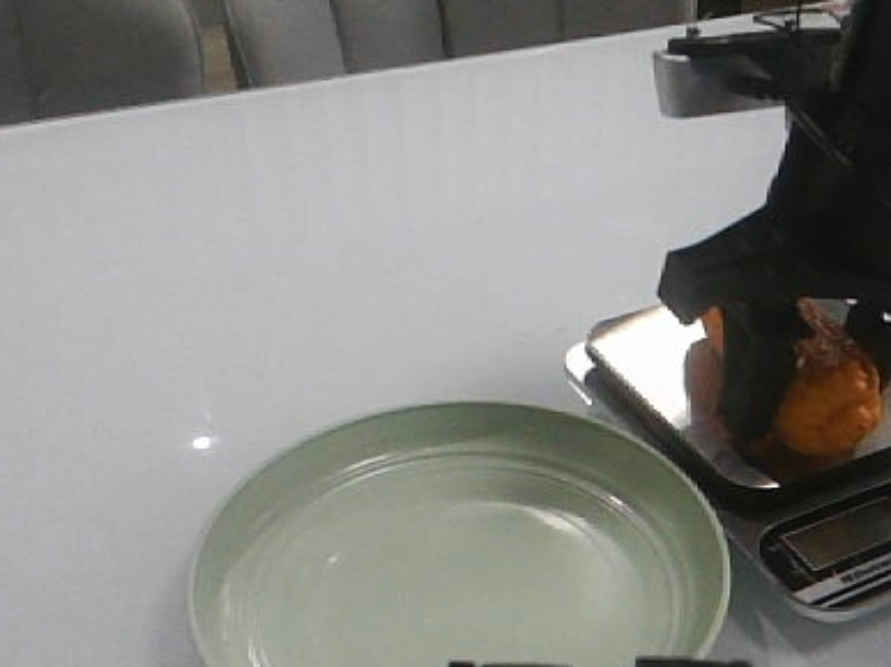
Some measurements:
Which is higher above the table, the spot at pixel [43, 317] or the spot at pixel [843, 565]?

It's the spot at pixel [843, 565].

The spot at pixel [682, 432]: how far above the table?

Its height is 41 mm.

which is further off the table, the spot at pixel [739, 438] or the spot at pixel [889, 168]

The spot at pixel [889, 168] is higher.

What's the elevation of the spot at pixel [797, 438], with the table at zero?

Its height is 54 mm.

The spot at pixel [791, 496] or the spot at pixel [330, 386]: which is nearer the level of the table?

The spot at pixel [330, 386] is lower.

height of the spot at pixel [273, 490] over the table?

It's 25 mm up.

